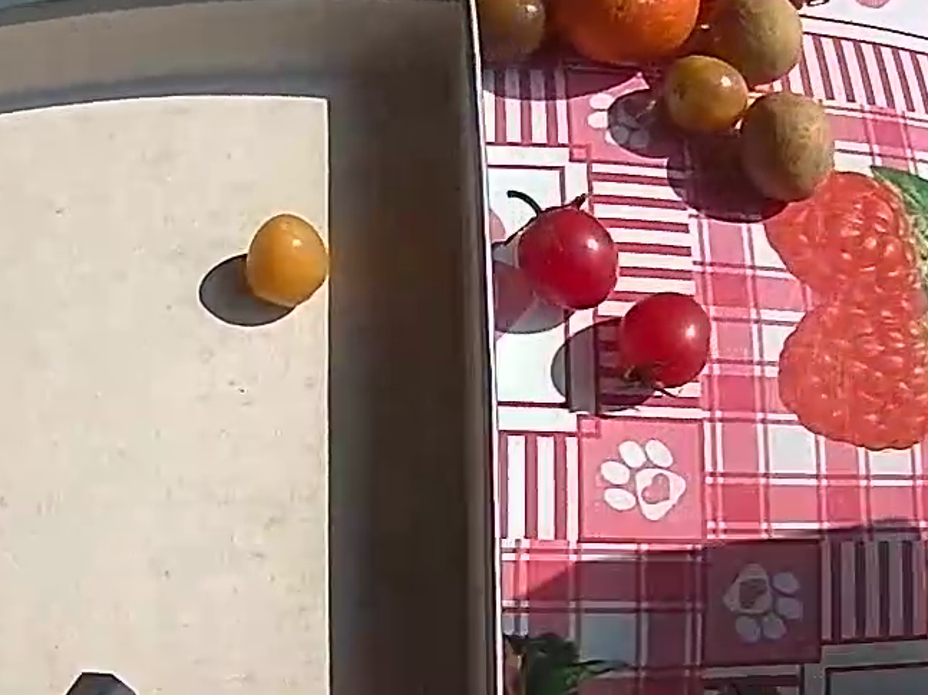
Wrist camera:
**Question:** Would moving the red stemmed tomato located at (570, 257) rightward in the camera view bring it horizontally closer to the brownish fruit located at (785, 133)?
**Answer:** yes

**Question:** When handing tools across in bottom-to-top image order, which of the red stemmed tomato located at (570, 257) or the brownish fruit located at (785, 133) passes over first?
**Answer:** the red stemmed tomato

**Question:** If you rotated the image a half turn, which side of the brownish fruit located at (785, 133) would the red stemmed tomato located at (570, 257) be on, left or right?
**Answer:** right

